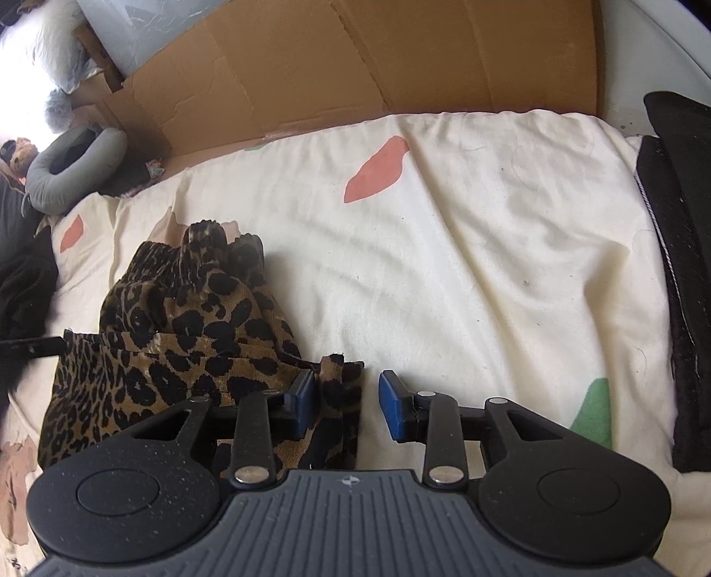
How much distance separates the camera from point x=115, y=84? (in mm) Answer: 432 mm
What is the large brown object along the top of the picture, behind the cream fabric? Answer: a cardboard box
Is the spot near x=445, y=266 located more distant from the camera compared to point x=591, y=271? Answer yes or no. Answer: yes
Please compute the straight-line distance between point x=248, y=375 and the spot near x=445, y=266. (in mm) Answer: 116 mm
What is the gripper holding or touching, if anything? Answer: a leopard-print cloth
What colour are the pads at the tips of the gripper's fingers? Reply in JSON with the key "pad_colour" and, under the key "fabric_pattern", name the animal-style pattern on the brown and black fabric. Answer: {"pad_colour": "blue", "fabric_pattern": "leopard print"}
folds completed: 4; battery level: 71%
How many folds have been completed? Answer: 4 folds
